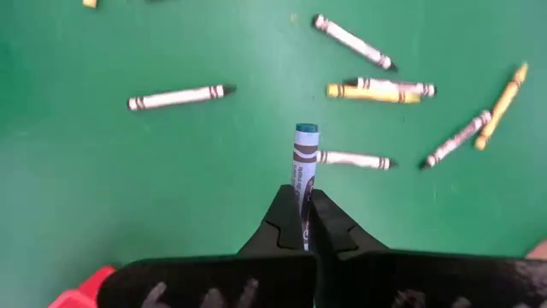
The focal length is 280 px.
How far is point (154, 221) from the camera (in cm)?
25.0
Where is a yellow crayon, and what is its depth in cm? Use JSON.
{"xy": [511, 89], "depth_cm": 25.7}
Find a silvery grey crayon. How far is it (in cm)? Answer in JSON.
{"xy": [162, 99], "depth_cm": 23.0}
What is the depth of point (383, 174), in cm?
26.2
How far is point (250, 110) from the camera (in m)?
0.245
